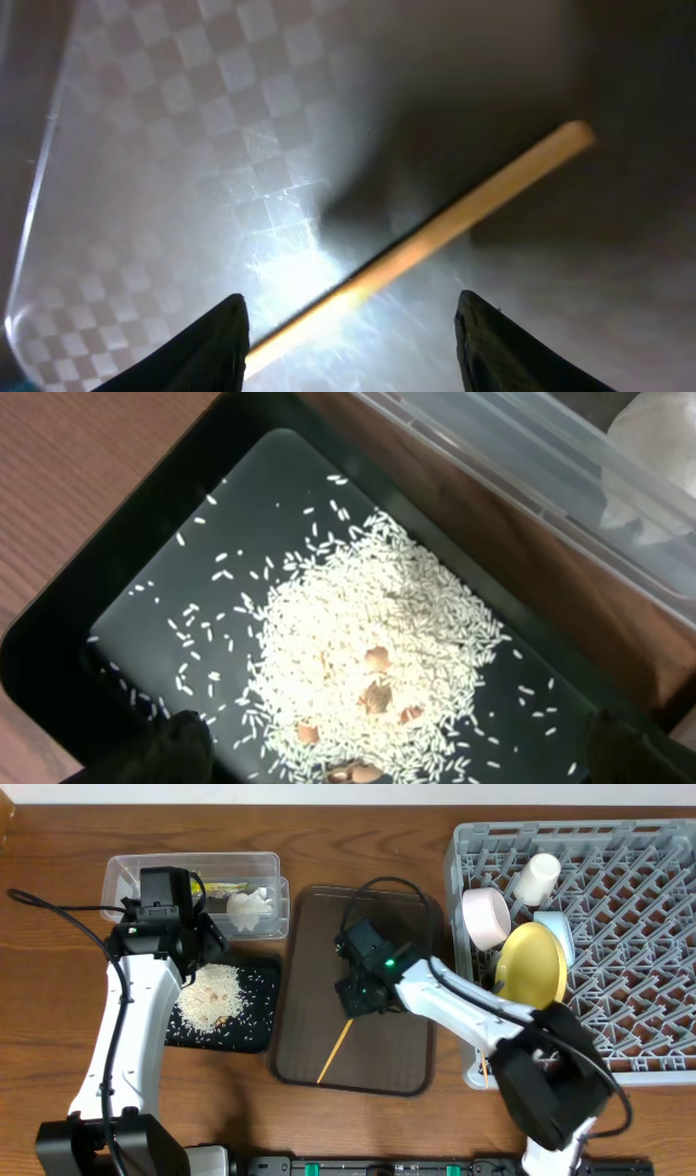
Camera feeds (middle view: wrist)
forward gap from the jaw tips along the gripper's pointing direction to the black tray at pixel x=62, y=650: 12.1 cm.
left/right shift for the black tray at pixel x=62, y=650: Left by 17.2 cm.
